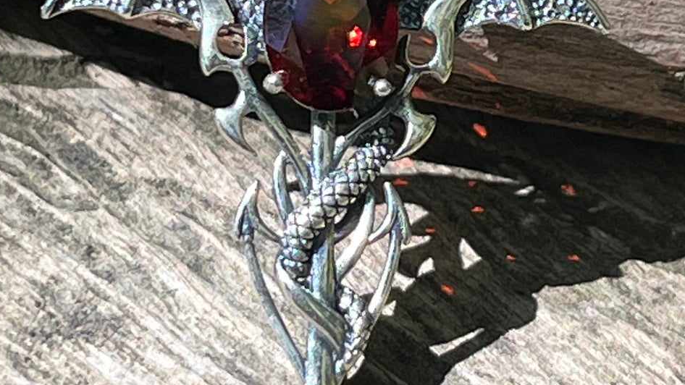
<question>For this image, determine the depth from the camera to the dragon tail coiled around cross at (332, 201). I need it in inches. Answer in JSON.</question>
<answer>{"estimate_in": 5.5}</answer>
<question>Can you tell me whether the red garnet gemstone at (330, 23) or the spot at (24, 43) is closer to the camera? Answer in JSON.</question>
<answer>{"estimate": "red garnet gemstone at (330, 23)"}</answer>
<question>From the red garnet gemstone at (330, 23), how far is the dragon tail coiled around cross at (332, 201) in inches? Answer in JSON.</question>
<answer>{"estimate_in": 0.5}</answer>
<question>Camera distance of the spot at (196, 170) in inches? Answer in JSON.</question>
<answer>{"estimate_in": 6.0}</answer>
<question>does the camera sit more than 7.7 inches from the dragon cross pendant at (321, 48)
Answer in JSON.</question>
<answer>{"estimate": false}</answer>
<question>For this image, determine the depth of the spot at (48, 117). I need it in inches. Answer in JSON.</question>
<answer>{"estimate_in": 6.0}</answer>
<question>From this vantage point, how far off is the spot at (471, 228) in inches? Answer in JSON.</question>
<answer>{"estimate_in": 5.9}</answer>
